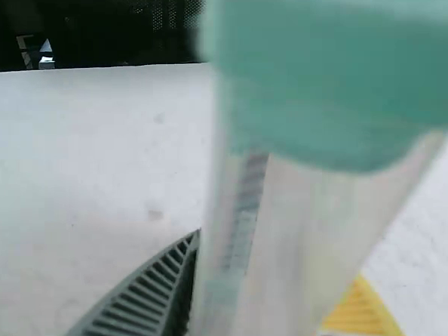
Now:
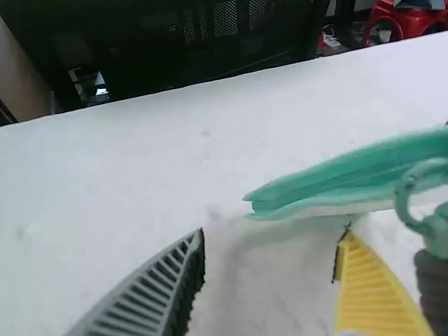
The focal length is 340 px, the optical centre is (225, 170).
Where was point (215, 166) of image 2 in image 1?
[166, 156]
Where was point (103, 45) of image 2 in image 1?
[55, 6]
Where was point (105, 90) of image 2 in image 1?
[51, 59]
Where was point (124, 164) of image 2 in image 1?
[57, 141]
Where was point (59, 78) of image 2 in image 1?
[4, 43]
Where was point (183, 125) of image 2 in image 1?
[135, 107]
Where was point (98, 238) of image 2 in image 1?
[9, 225]
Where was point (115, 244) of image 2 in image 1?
[29, 234]
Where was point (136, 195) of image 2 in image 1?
[66, 178]
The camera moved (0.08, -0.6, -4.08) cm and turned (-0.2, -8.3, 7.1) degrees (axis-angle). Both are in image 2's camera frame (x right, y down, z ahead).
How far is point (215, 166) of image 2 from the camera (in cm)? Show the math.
Same point in image 1: (166, 156)
Lens distortion: small
Corrected for the turn = (166, 156) rotated by (0.2, 8.3, -7.1) degrees = (214, 159)
Shift in y = 159 − 166 = -7 px, too small to triangulate
Estimated depth ≈ 37.8 cm
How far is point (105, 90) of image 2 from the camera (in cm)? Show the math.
Same point in image 1: (51, 59)
Lens distortion: small
Corrected for the turn = (51, 59) rotated by (0.2, 8.3, -7.1) degrees = (98, 83)
Shift in x = 98 − 105 = -7 px, too small to triangulate
Estimated depth ≈ 70.2 cm
